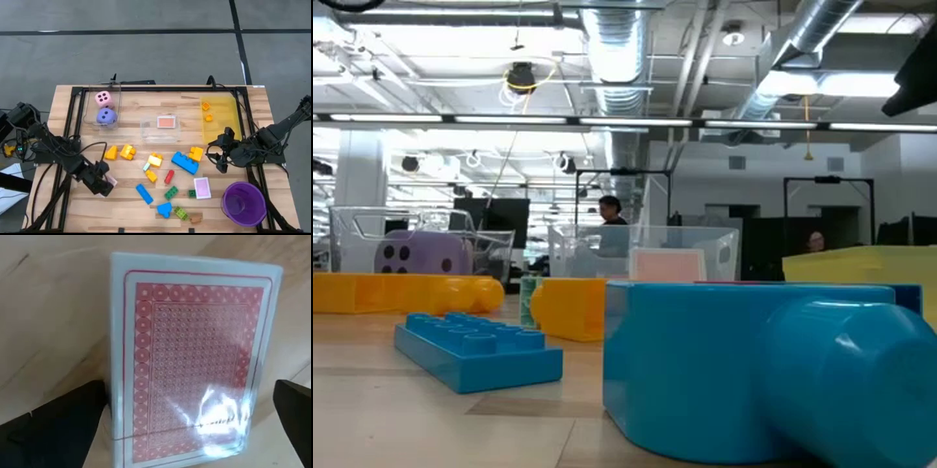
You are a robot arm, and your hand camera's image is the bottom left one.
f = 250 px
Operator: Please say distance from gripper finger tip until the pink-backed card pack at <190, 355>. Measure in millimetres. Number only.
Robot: 20
